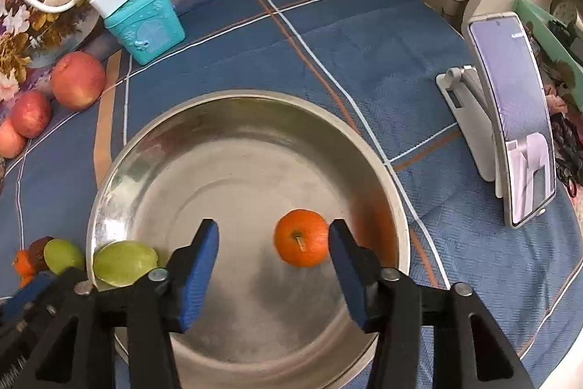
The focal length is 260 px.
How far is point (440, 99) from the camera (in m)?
0.19
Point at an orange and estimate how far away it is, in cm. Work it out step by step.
Pixel: (302, 233)
Opposite edges: (301, 209), (301, 267)
Span in pixels = 267 - 209 = 58 px
Real span ≈ 3.5 cm
Distance from the camera = focal length × real span / span in pixels = 260 × 3.5 / 58 = 15.7 cm
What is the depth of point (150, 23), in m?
0.24
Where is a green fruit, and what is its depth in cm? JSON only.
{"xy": [123, 262], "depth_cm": 15.0}
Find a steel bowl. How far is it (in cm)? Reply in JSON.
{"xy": [273, 342], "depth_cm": 14.4}
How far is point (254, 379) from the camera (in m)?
0.13
